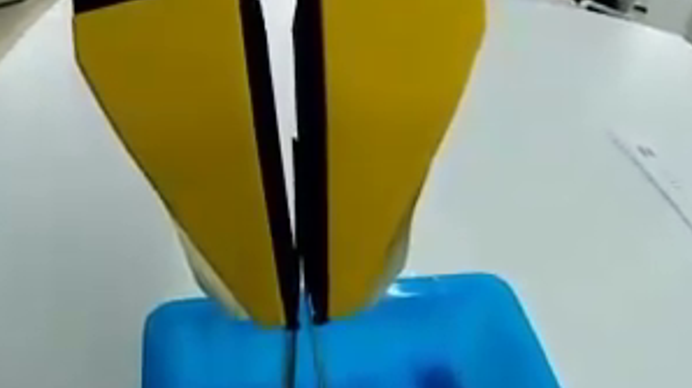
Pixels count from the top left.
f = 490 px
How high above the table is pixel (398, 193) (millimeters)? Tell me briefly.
Pixel (398, 193) is 132 millimeters above the table.
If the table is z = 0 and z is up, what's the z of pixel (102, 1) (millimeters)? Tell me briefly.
Measured up from the table, pixel (102, 1) is at 155 millimeters.
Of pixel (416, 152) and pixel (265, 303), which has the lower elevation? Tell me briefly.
Of pixel (416, 152) and pixel (265, 303), pixel (265, 303) is lower.
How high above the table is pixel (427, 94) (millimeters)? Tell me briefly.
Pixel (427, 94) is 145 millimeters above the table.
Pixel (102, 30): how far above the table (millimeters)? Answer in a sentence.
Relative to the table, the height of pixel (102, 30) is 152 millimeters.
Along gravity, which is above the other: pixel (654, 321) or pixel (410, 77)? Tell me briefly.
The one that's higher is pixel (410, 77).
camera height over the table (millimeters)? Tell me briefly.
The lens's height over the table is 171 millimeters.
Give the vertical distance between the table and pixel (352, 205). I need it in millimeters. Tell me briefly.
Measured up from the table, pixel (352, 205) is at 130 millimeters.
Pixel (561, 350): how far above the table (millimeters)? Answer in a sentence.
Relative to the table, the height of pixel (561, 350) is 0 millimeters.
